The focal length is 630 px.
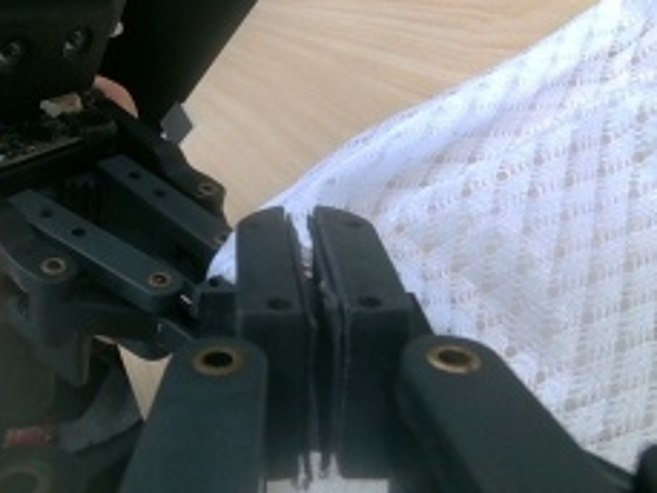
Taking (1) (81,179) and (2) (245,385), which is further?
(1) (81,179)

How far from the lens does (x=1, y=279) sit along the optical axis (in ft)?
0.385

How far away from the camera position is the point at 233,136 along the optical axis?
35.6 cm

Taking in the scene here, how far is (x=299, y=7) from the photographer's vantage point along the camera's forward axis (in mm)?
374

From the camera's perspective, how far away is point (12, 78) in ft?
0.431

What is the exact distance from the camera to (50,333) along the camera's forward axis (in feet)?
0.378

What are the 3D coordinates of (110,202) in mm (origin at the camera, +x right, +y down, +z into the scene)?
(-52, -11, 144)

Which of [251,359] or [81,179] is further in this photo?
[81,179]

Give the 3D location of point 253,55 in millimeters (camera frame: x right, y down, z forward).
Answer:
(-48, -121, 387)

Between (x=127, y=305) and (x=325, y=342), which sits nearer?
(x=325, y=342)

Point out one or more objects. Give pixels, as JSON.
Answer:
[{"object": "mesh", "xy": [612, 210]}]

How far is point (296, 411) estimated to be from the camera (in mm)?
78

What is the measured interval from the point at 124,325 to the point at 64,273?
0.016 metres

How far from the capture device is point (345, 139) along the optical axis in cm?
28.0

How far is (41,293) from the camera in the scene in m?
0.108

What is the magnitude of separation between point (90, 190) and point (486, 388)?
0.109 metres

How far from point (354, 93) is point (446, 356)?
9.26 inches

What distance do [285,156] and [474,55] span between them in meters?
0.103
